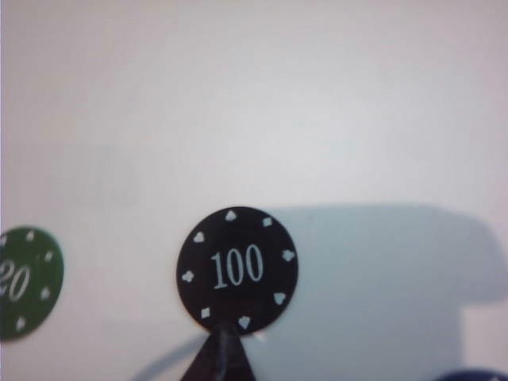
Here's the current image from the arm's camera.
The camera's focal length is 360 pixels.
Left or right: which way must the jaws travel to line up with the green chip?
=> Left.
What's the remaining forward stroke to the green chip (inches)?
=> 1.1 inches.
